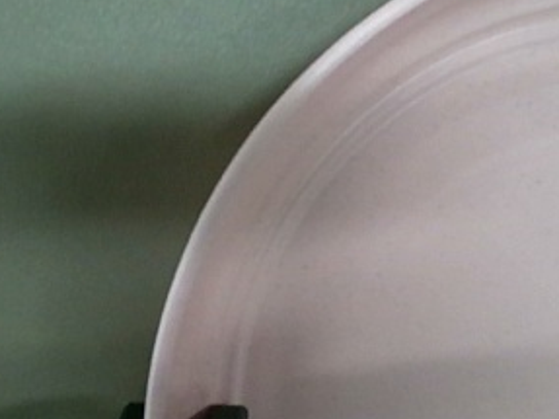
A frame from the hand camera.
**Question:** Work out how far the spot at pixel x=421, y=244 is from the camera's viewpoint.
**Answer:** 15.9 centimetres

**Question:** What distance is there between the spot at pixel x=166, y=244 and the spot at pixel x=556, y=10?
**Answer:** 8.9 centimetres

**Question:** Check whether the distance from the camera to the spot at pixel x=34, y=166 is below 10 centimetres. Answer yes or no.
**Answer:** No

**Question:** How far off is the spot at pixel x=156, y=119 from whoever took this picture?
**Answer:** 15.0 centimetres

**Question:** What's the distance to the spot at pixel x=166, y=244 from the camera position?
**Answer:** 15.6 centimetres

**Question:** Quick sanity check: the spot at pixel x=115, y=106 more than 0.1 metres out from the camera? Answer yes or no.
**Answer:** Yes

